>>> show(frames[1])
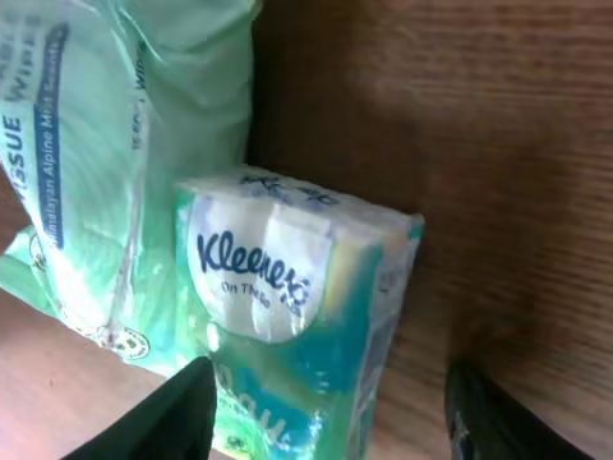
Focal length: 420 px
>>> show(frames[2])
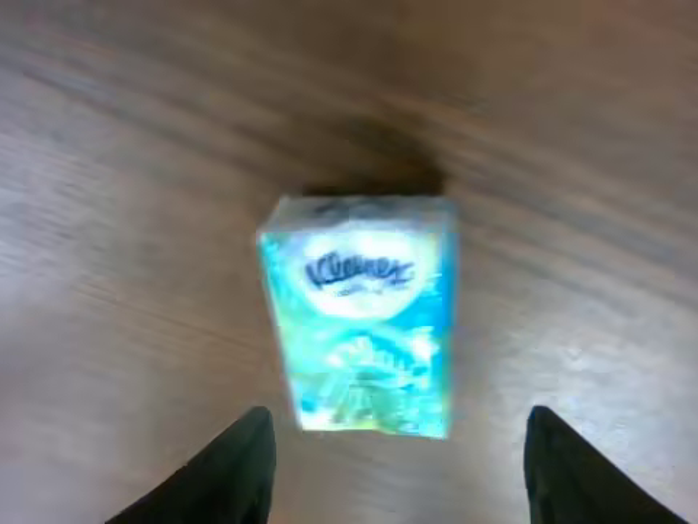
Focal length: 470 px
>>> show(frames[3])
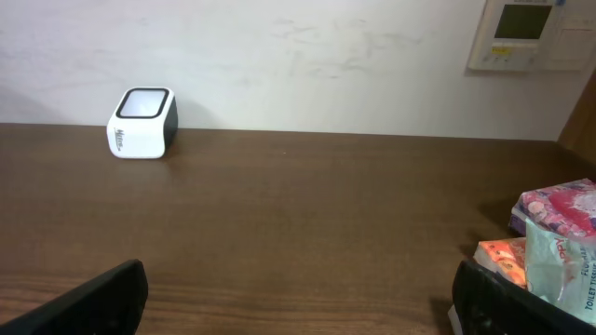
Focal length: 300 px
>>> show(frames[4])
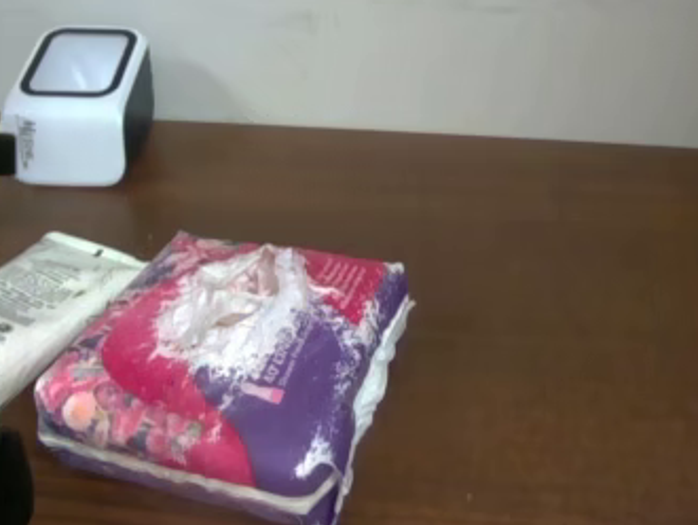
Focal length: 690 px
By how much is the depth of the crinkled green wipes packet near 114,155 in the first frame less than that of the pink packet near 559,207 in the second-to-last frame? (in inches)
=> 9.6 inches.
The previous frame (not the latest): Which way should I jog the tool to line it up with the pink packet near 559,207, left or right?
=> Right.
